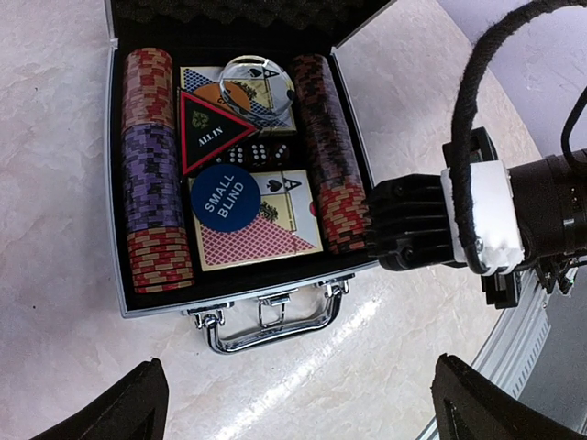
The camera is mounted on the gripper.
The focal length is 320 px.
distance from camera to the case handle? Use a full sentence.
The camera sees the case handle at a depth of 22.8 cm.
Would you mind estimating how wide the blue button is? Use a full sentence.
Measured across, the blue button comes to 4.8 cm.
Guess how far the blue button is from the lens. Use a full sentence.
The distance from the camera to the blue button is 21.6 cm.
